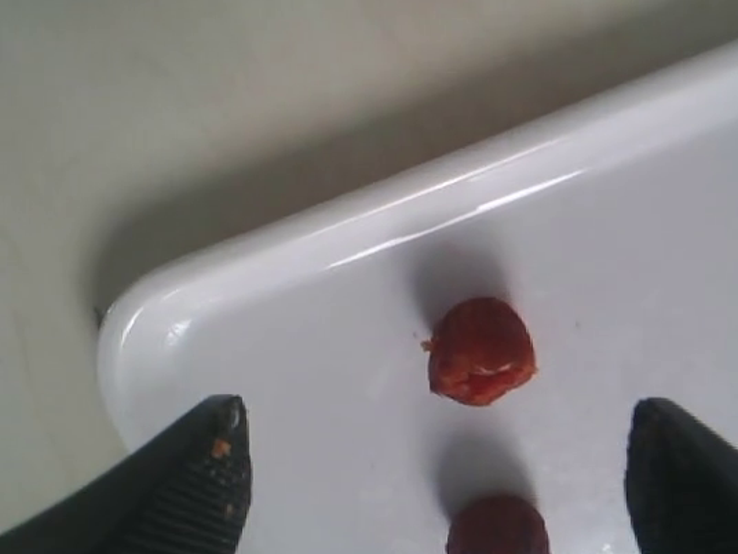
Q: Quick one: depth of the white tray at column 716, row 175? A rough figure will do.
A: 7 inches
Q: For alignment with the white tray at column 716, row 175, is a rightward move of the end effector required?
A: yes
Q: Check: the dark date at column 499, row 550 lies to the left of the end effector?
A: no
Q: Identify whether the orange-red torn date at column 479, row 349 is left or right of the gripper in the image.
A: right
